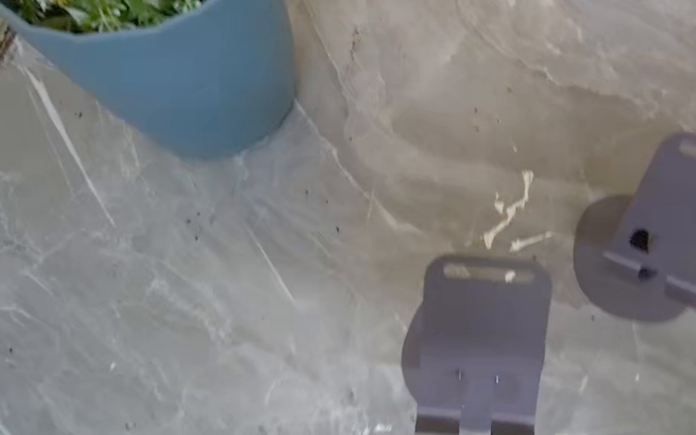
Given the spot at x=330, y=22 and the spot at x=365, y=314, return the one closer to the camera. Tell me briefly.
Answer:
That's the spot at x=365, y=314.
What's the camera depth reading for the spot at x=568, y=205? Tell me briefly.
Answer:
0.323 metres, roughly.
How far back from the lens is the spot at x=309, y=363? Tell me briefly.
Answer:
Depth: 0.310 metres.
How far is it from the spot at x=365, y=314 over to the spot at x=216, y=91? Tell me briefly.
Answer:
That's roughly 0.141 metres.
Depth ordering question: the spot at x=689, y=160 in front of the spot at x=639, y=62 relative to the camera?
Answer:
Yes.
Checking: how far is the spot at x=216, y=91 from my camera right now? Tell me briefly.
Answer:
It's roughly 0.308 metres from the lens.
